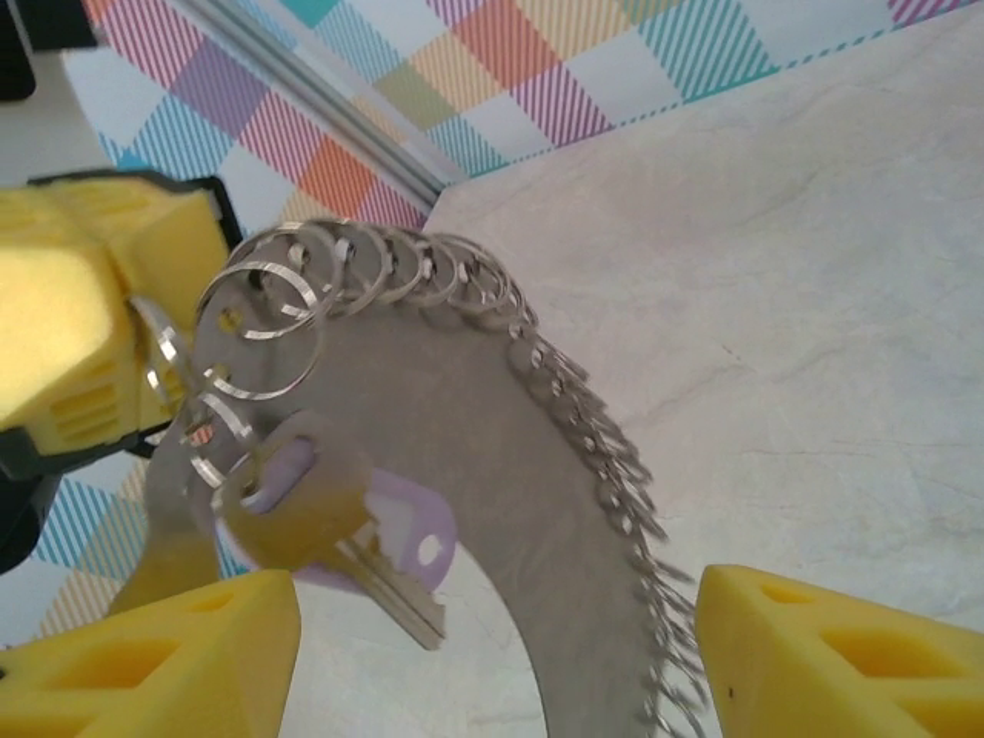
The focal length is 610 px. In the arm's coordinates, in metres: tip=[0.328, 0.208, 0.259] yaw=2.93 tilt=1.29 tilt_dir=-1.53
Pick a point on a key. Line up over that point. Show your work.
Key: at (282, 541)
Spot straight below the gripper: below the picture
Gap right in the picture ≈ -0.022 m
Gap up in the picture ≈ 0.009 m
Picture right, in the arm's axes = (cos(yaw), sin(yaw)) = (cos(2.93), sin(2.93)) = (-0.978, 0.210)
Picture up, in the arm's axes = (-sin(yaw), cos(yaw)) = (-0.210, -0.978)
Move = gap right × picture right + gap up × picture up = -0.022 × (-0.978, 0.210) + 0.009 × (-0.210, -0.978) = (0.020, -0.013) m
Goal = tip + move = (0.328, 0.208) + (0.020, -0.013) = (0.348, 0.195) m
Length of the move = √(0.020² + (-0.013)²) = 0.024 m
Already lined up (within 0.02 m)? 0.024 ≥ 0.02, so no
